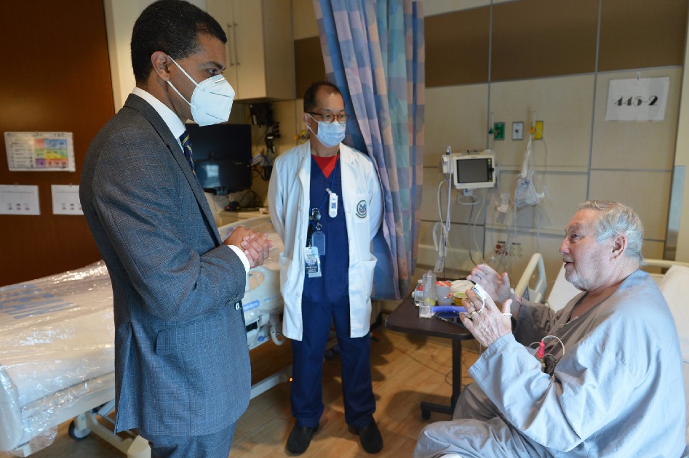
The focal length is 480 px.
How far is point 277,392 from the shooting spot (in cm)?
279

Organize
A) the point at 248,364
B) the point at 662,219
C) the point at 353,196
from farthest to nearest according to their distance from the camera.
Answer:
the point at 662,219
the point at 353,196
the point at 248,364

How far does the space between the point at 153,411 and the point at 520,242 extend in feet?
8.43

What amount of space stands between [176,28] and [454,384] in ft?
6.66

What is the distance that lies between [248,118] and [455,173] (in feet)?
6.99

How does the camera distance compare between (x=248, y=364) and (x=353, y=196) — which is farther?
(x=353, y=196)

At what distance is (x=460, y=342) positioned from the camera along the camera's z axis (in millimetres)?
2299

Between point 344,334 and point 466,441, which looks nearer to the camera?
point 466,441

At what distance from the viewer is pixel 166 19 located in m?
1.09

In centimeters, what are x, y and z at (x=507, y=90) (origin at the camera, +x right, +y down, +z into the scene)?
(104, -88, 302)

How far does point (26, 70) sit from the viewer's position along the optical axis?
3.13 metres

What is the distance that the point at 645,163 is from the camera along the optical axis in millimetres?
2665

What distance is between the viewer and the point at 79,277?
95.4 inches

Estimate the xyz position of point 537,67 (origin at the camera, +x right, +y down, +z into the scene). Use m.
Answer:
(1.18, -0.99, 2.91)

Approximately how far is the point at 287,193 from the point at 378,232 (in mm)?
590

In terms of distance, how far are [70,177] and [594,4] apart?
337 centimetres

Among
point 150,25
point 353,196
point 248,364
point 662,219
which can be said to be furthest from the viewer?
point 662,219

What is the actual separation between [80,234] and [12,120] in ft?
2.89

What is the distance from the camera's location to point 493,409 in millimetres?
1657

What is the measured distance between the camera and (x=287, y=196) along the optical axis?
2287 mm

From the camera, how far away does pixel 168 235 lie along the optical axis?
101cm

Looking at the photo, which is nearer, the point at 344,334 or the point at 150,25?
the point at 150,25

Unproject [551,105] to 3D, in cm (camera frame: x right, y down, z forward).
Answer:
(126, -75, 290)
